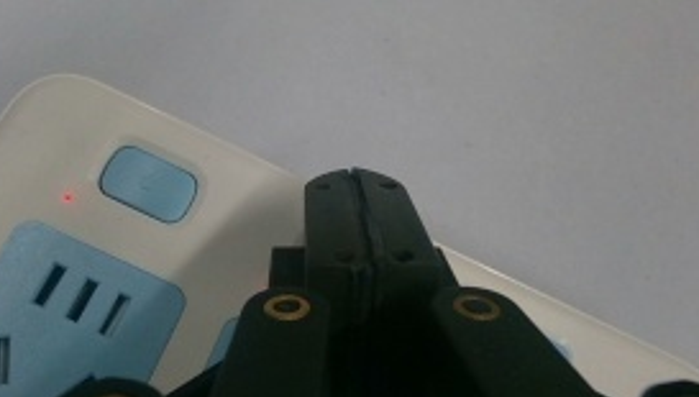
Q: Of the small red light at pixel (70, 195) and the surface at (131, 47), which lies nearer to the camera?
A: The small red light at pixel (70, 195)
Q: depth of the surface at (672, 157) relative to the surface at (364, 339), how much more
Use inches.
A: 4 inches
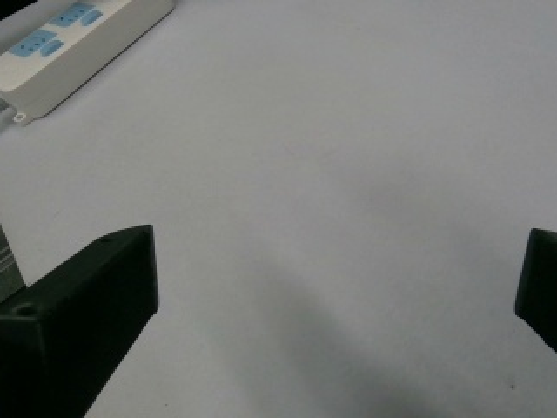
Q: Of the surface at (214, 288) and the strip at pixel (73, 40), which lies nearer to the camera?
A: The surface at (214, 288)
